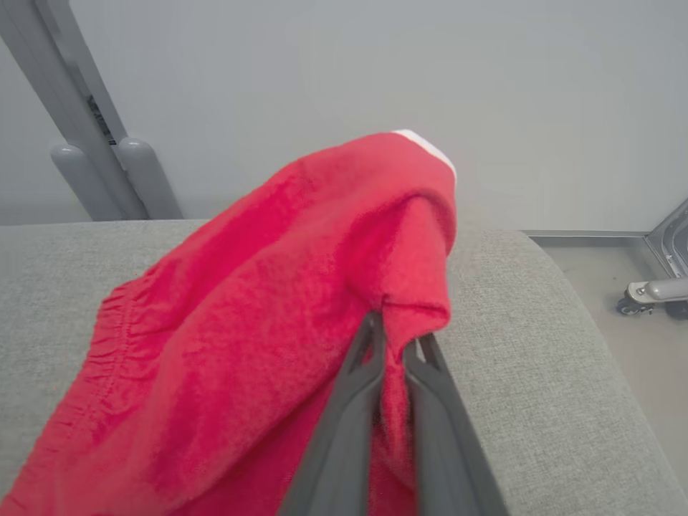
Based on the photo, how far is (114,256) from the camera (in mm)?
216

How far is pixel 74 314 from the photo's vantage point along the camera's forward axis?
7.30 inches

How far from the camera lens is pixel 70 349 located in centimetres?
17.3

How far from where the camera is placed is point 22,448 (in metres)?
0.144

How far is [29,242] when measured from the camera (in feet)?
0.727

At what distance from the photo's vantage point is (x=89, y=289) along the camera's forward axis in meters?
0.197

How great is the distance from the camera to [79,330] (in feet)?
0.591

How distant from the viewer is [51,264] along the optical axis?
0.209 metres
